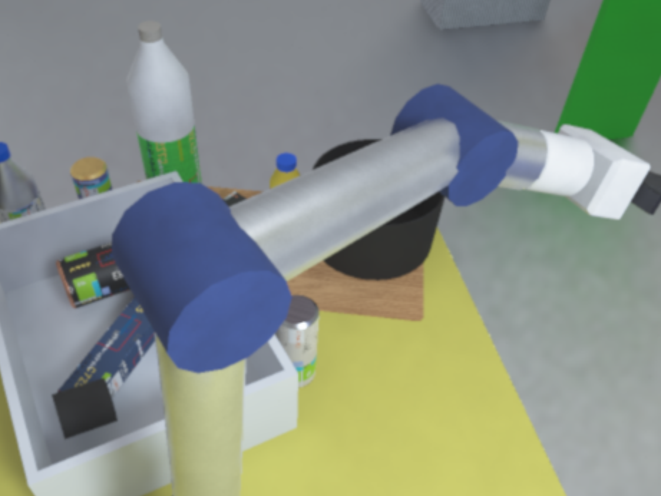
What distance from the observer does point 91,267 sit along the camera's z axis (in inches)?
35.12

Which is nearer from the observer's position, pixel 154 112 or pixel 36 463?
pixel 36 463

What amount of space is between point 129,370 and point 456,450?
0.431 metres

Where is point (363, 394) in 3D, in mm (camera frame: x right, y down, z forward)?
(43, 192, 859)

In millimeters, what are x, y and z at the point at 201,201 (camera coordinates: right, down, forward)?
(-63, -23, 320)

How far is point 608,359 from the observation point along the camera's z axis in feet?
5.562

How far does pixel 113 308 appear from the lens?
0.931 metres

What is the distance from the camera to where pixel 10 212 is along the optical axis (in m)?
0.903

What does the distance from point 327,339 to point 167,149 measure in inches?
14.43

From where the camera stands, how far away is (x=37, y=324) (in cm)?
90.4

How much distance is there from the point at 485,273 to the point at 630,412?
510 millimetres

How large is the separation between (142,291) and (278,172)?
27.43 inches

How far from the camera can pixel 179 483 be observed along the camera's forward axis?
432 millimetres

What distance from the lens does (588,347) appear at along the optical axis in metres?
1.717

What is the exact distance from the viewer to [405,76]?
2592 mm
